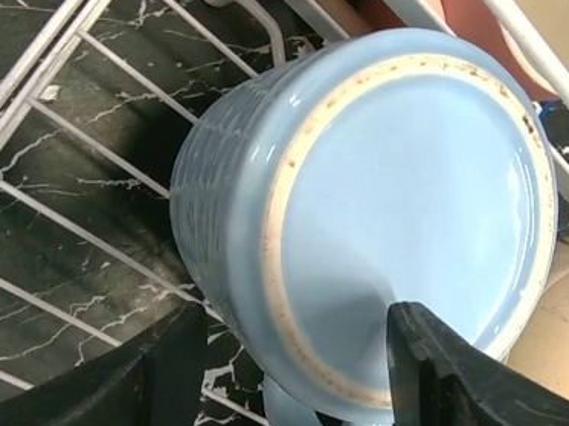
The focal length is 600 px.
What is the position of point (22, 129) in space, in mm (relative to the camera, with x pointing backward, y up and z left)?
(-231, 31, 97)

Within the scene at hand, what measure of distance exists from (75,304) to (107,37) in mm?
105

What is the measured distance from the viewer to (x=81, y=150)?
0.240m

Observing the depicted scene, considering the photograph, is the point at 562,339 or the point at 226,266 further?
the point at 562,339

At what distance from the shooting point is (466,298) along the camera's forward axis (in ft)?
0.516

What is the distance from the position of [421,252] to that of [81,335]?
15.7 cm

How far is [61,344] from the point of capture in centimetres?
24.5

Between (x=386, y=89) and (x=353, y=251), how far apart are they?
0.039 meters

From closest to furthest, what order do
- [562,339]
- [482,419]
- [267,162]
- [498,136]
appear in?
[482,419] → [267,162] → [498,136] → [562,339]

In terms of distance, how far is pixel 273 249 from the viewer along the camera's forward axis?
0.435ft

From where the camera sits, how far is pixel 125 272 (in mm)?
252

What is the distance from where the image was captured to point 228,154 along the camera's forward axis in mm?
143

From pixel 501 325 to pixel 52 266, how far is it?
0.558 feet

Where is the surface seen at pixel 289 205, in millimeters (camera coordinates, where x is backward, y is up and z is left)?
(-133, 2, -1)

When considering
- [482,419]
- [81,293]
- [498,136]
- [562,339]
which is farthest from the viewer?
[81,293]

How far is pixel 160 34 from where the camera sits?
0.247m

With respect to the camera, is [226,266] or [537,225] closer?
[226,266]

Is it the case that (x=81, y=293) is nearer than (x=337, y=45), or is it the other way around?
(x=337, y=45)

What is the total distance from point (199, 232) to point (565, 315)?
0.119m

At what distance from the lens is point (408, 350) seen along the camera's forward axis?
0.106m

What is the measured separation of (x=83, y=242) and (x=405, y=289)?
0.146 meters

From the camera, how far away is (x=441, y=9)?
0.203 metres

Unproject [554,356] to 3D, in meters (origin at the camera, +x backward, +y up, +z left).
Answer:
(-0.181, -0.045, -0.085)
